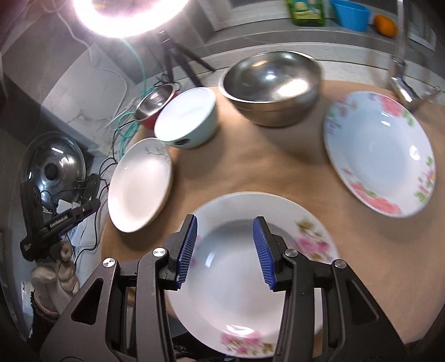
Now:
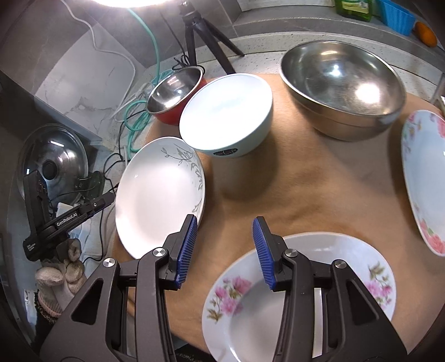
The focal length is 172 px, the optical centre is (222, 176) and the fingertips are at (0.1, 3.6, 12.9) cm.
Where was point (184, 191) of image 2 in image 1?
[159, 178]
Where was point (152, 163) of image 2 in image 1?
[138, 159]
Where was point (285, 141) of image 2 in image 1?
[229, 132]
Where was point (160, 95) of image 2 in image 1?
[145, 107]
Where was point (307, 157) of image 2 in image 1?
[245, 143]
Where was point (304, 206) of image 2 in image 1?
[242, 178]
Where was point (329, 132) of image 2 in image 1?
[261, 122]
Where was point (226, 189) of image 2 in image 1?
[186, 171]
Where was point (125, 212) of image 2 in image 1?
[117, 200]
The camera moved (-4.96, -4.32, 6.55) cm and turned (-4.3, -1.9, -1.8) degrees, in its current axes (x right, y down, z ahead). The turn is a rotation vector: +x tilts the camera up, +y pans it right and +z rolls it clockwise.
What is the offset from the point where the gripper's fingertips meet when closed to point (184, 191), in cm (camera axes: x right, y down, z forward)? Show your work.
Same point in image 1: (159, 178)
Lens distortion: small
Without the rotation = (159, 178) rotated by (4.3, 1.9, 1.8) degrees = (165, 163)
Shift in y = 163 - 191 = -28 px
Pixels from centre = 163 - 176 = -13 px
Depth = (focal length * move down - pixels from centre * move ahead) / shift = (172 * (-4.32) - (-13) * 6.55) / (-28) = (-743.04 - (-85.15)) / (-28) = -657.89 / (-28) = 23.5 cm
Right of the camera = (x - centre x) * depth / focal length = (184 - 222) * 23.5 / 172 = -5.2 cm
Down from the camera = (y - centre y) * depth / focal length = (191 - 176) * 23.5 / 172 = 2.0 cm
Offset = (right, down, depth) - fingertips = (-5.2, 2.0, 23.5) - (0.1, 3.6, 12.9) = (-5.3, -1.6, 10.6) cm
Is that point where the fingertips would close? no
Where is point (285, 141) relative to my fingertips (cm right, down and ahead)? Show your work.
Same point in image 1: (229, 132)
Lens distortion: too large to triangulate
Depth by eye ~ 19.0 cm
Right of the camera ~ 7.3 cm
Down from the camera ~ -4.2 cm
Offset = (right, down, depth) - fingertips = (7.3, -4.2, 19.0) - (0.1, 3.6, 12.9) = (7.2, -7.8, 6.1) cm
Is that point where the fingertips would close? no
